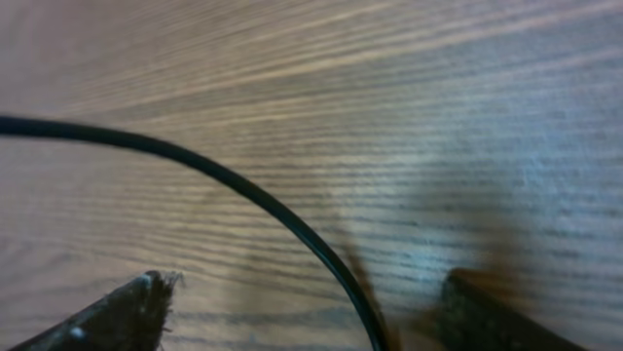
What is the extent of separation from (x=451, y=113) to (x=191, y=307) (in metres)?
0.14

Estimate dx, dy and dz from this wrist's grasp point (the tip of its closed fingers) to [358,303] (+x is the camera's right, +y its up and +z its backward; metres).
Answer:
(0.018, -0.010, -0.015)

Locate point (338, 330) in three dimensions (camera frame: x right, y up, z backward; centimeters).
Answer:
(1.1, -5.6, -11.2)

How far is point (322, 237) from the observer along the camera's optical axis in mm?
121

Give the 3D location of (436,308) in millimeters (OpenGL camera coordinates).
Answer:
(41, -43, -100)

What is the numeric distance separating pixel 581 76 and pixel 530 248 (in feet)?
0.18

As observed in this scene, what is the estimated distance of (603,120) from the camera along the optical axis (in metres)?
0.09

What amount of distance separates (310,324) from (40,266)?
7.80 inches

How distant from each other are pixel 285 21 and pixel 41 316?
0.23 meters

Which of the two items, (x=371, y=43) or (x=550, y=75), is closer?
(x=550, y=75)

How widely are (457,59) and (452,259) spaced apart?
69 mm

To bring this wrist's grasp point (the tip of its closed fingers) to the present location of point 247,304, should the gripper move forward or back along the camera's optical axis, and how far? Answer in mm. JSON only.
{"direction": "forward", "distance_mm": 36}

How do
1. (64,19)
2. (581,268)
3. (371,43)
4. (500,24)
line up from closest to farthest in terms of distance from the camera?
(581,268), (500,24), (371,43), (64,19)

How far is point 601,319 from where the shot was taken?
8.2 centimetres

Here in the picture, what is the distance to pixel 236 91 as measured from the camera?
0.510ft

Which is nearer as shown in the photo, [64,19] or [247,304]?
[247,304]

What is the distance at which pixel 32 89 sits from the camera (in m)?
0.26

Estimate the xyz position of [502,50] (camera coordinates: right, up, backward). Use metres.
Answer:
(0.065, 0.041, -0.105)

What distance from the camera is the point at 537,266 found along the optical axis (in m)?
0.09

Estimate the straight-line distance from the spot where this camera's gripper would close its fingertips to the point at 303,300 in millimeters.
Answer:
28

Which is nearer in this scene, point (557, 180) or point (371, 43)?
point (557, 180)

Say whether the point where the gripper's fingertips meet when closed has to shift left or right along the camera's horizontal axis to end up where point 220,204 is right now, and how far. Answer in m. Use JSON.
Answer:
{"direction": "left", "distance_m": 0.041}

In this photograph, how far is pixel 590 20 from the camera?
0.312ft

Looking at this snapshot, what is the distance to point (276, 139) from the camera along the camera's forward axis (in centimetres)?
13.9

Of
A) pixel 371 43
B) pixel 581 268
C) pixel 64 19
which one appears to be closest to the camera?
pixel 581 268

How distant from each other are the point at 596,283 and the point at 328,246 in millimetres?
78

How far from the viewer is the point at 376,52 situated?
125 millimetres
